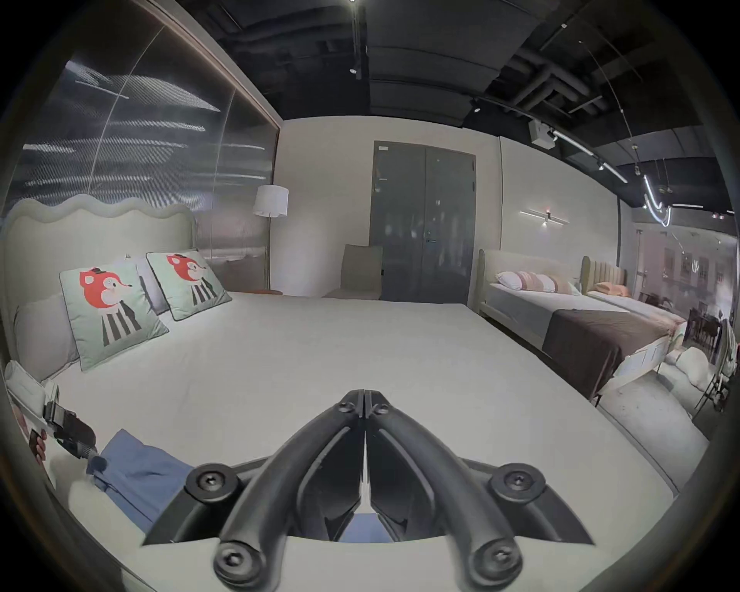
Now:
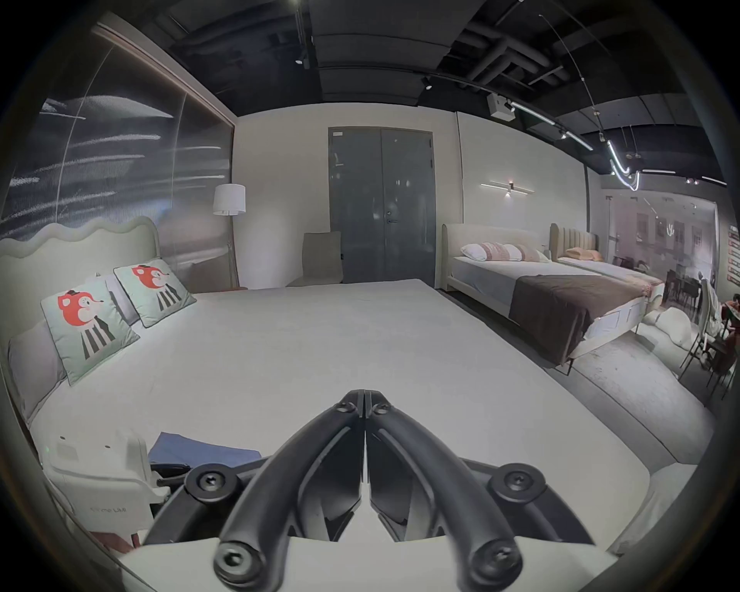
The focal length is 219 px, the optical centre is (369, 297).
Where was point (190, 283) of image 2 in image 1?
[224, 280]
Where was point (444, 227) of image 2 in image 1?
[481, 252]
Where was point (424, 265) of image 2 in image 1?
[458, 288]
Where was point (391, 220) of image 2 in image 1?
[430, 240]
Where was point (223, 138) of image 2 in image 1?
[268, 140]
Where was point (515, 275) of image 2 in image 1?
[551, 307]
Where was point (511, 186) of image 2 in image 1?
[548, 216]
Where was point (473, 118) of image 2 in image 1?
[515, 143]
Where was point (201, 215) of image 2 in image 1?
[240, 214]
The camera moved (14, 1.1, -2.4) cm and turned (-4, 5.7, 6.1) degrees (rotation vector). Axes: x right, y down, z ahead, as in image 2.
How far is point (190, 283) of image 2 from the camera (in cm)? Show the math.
In image 1: (224, 280)
Lens distortion: too large to triangulate
Estimated depth: about 168.4 cm
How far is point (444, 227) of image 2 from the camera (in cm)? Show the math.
In image 1: (481, 252)
Lens distortion: too large to triangulate
Estimated depth: about 282.3 cm
